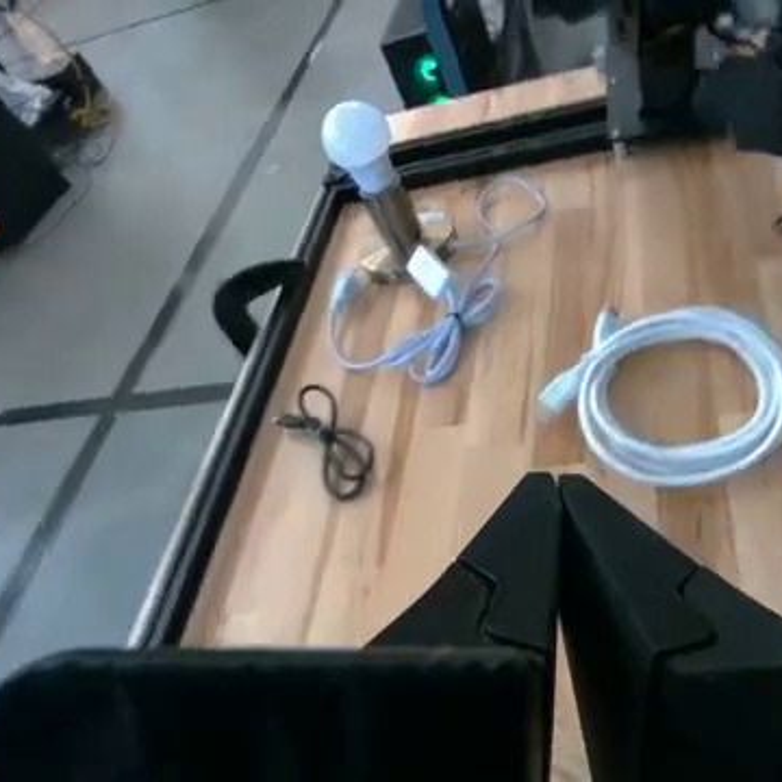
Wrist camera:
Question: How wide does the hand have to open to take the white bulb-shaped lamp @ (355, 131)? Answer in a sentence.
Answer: I'd estimate 5.6 cm.

